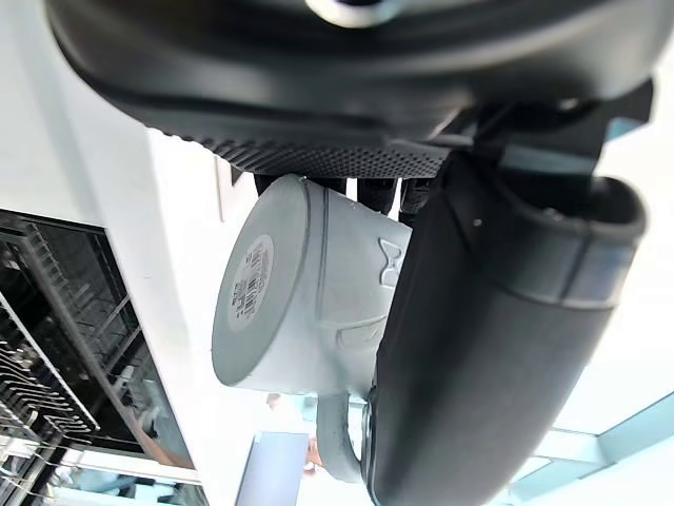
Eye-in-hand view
How far away from the viewer does point (154,257) sit?
a. 34.8 centimeters
b. 23.3 centimeters
Answer: b. 23.3 centimeters
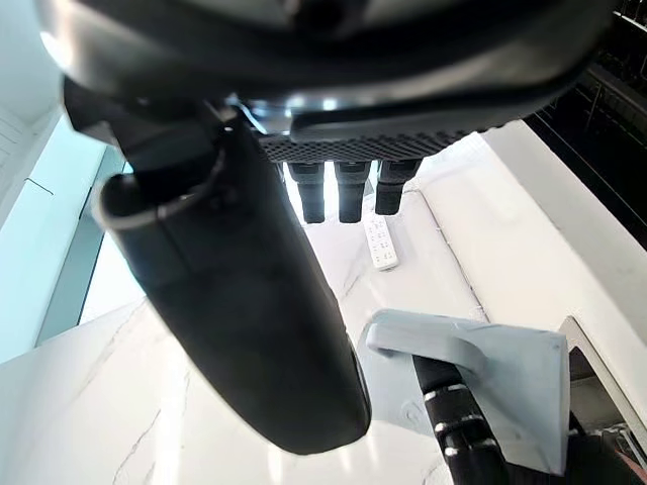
How far away from the viewer does point (596,459) sit?
a. 24.7 centimeters
b. 40.3 centimeters
c. 65.6 centimeters
d. 15.2 centimeters
Answer: d. 15.2 centimeters
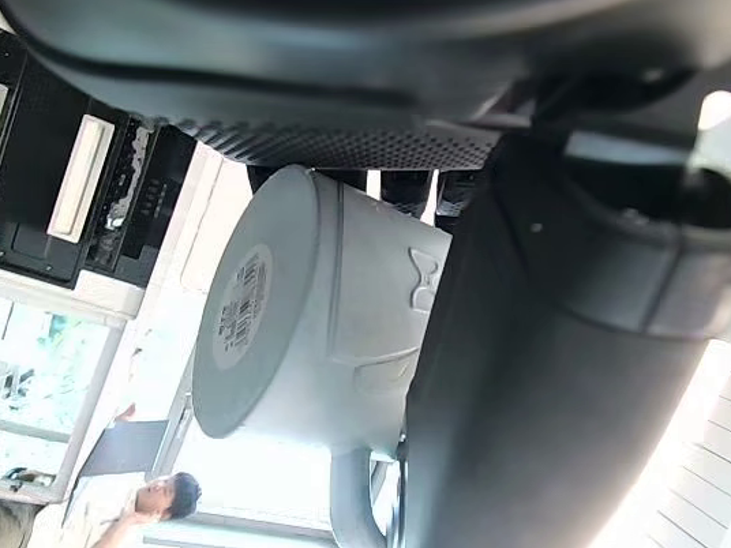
How far away from the viewer does point (307,226) sit?
a. 4.7 centimeters
b. 8.4 centimeters
Answer: b. 8.4 centimeters
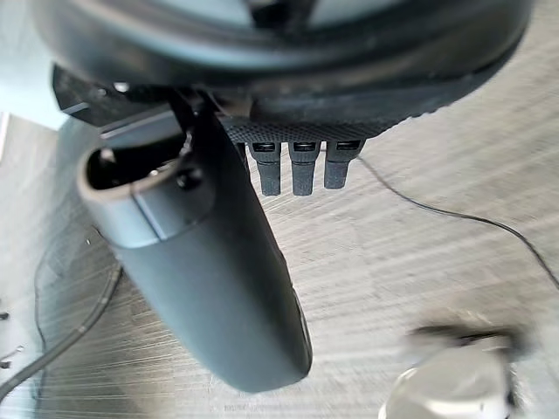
How far away from the viewer does point (328,346) sit?
a. 64.3 centimeters
b. 15.7 centimeters
c. 31.8 centimeters
Answer: a. 64.3 centimeters
